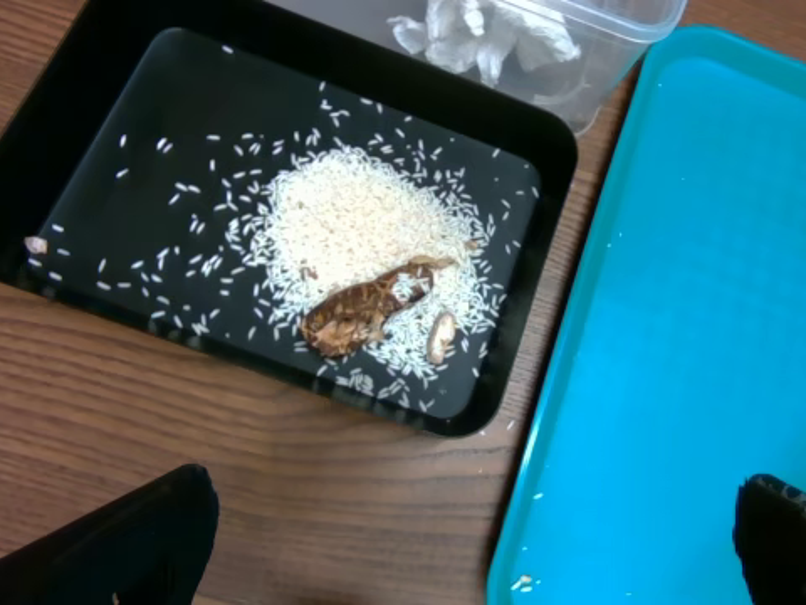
Horizontal alignment with the black tray near (143, 83) requires moving which way, left or right?
Should be left.

How much up-down offset separates the black tray near (143, 83) from the TCP's approach line in the tool frame? Report lengths in centimetres.
The black tray near (143, 83) is 4.9 cm up.

